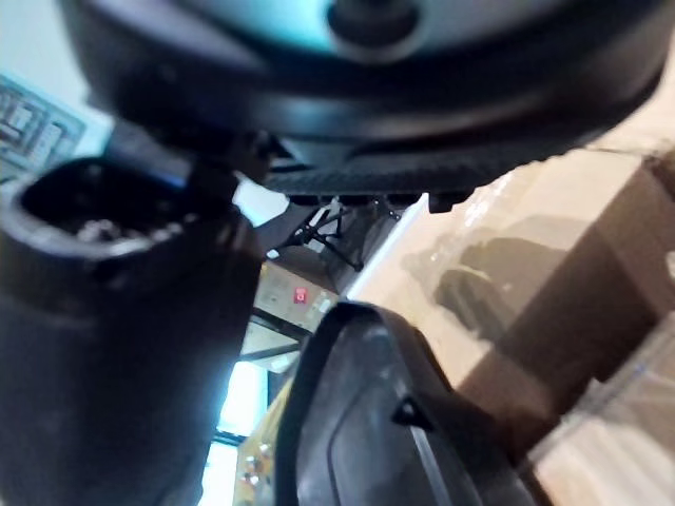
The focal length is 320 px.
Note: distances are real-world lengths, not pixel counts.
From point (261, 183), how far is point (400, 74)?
3.6 centimetres

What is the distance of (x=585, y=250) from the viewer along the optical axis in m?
0.121

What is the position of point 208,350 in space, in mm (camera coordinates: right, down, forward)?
(-25, 17, 60)

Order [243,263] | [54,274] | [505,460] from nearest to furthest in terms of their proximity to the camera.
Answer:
[54,274] < [243,263] < [505,460]

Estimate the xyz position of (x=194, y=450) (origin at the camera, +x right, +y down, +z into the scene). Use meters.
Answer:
(-0.031, 0.039, 0.066)

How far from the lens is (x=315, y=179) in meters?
0.073

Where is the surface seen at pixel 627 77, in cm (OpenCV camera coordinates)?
(4.3, -2.8, 4.8)

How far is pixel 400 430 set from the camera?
0.464 feet

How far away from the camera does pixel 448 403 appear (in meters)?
0.128

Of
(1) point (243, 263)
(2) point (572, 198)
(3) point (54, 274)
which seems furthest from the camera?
(2) point (572, 198)

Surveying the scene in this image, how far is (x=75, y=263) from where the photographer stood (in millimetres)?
40

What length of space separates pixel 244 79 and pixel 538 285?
128mm

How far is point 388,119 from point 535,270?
0.112 m

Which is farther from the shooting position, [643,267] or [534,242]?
[534,242]

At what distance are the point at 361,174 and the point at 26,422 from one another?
0.070 metres

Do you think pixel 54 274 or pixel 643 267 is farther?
pixel 643 267

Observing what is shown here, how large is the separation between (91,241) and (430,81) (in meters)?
0.052

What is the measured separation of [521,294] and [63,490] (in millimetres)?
145

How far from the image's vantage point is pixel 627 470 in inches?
3.94

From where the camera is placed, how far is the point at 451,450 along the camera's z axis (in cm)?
10.8

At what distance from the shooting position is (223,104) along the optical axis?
50 millimetres

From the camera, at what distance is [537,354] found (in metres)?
0.126

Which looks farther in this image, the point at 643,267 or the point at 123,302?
the point at 643,267
